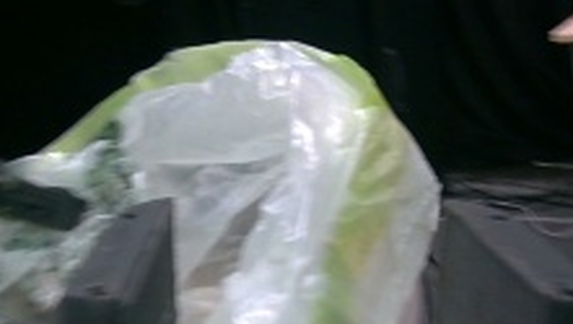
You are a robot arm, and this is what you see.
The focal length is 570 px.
Query: Could you estimate how far the point at column 457, row 123 is from the camera, in feet? Answer in JSON.
Result: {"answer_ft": 7.3}
Query: how far is it the point at column 366, row 3 to the point at column 32, row 63
(Unit: feet) Answer in JSON.
Result: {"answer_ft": 3.5}
Query: What's the 3D distance the point at column 548, row 102 to the point at column 457, row 123, in feet? Answer in JSON.
Result: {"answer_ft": 1.1}
Query: Which would the camera see as farther away: the point at column 32, row 63 or the point at column 548, row 102? Answer in JSON.
Result: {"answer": "point at column 548, row 102"}
Query: Now find how far the point at column 569, row 164 is from the point at column 11, row 294. (Unit: feet) Answer in JSON.
Result: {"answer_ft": 7.1}
Query: Work out how far the point at column 366, row 3 is from the camera's viewpoint. (Unit: feet) Answer in JSON.
Result: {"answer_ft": 6.2}
Query: Work out how much farther the point at column 569, row 164 lies from the camera than the point at column 11, row 294 does. (Unit: feet) Answer in JSON.
Result: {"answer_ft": 6.0}
Query: For this image, determine the depth of the point at column 405, row 29. (Unit: feet) Answer in JSON.
Result: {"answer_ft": 6.5}
